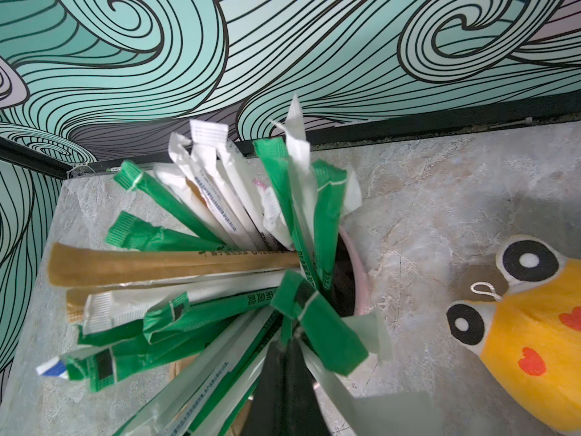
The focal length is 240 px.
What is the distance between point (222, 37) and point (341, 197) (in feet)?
0.753

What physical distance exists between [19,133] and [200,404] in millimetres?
579

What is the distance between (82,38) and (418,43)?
13.09 inches

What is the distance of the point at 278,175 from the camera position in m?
0.096

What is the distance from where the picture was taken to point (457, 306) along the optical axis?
8.33 inches

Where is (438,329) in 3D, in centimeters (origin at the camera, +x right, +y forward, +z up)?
(14.1, 23.9, -9.9)

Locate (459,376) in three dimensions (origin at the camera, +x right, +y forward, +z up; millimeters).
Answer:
(151, 227, -134)

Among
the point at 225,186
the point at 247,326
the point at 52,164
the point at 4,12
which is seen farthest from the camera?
the point at 52,164

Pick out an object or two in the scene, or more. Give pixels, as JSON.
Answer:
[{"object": "green wrapper", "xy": [317, 327]}]

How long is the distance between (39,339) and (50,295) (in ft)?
0.227

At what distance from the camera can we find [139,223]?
0.108 meters

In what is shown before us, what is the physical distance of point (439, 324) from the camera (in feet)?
0.788

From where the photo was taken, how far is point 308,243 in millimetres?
116

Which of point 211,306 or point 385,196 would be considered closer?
point 211,306

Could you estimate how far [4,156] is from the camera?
1.454 ft

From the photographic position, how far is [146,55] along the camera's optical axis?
0.256 metres

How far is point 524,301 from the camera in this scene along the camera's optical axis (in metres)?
0.179

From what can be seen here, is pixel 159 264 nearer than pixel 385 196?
Yes
